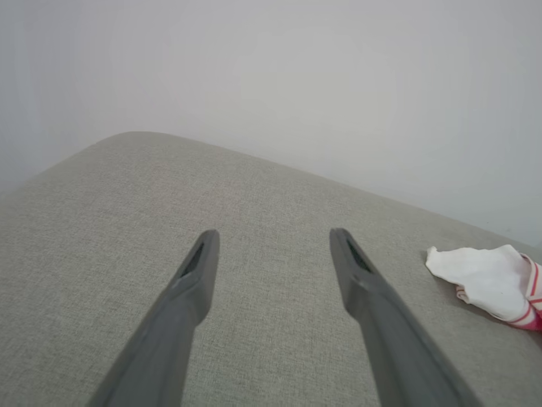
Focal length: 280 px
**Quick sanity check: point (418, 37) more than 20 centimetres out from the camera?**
yes

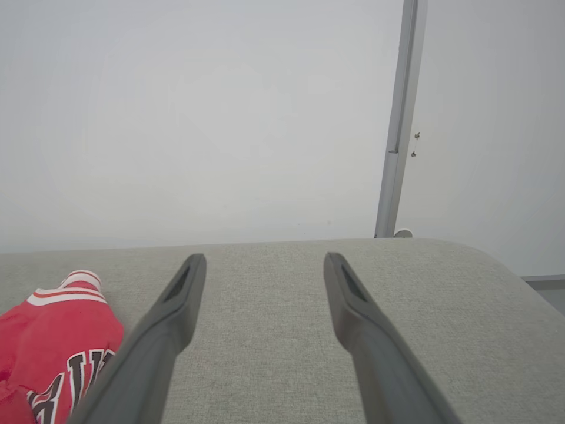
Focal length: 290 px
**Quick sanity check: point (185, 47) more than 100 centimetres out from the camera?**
no

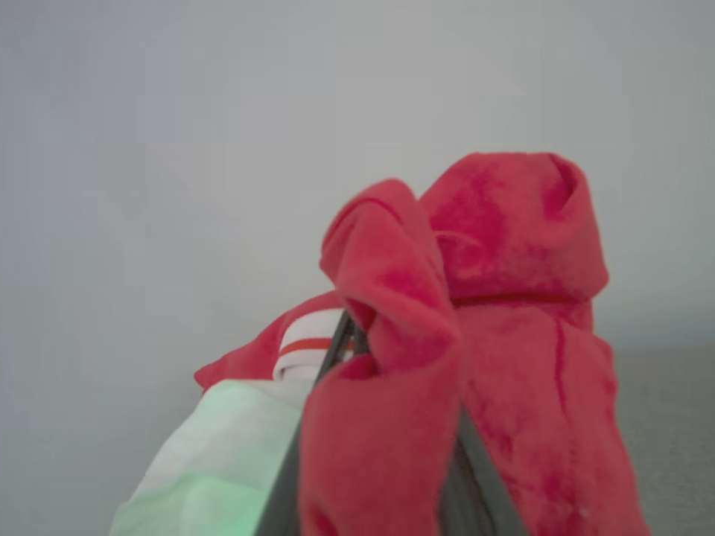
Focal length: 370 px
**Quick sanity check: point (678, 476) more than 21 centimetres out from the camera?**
yes

